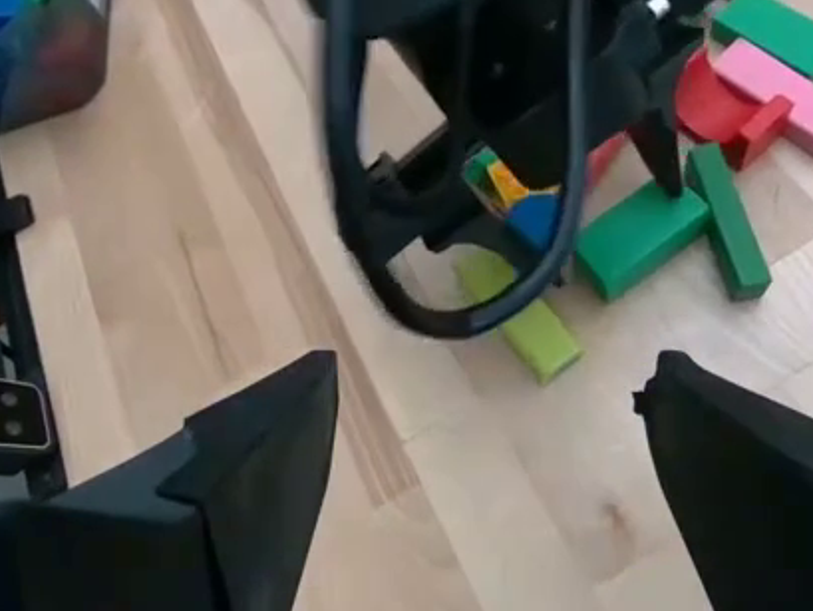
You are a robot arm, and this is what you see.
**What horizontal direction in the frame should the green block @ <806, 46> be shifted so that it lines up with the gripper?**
left

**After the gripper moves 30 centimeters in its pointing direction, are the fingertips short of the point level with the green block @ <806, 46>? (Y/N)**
N

